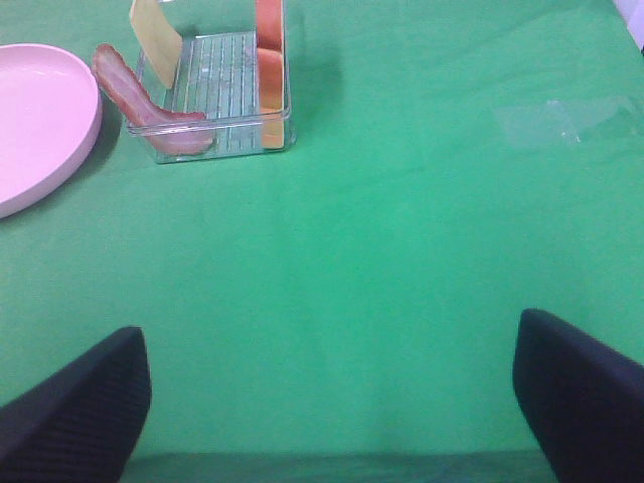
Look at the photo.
> Is the bacon strip located at [111, 69] less than 200 millimeters from the gripper's fingertips?
[A] Yes [B] No
[B]
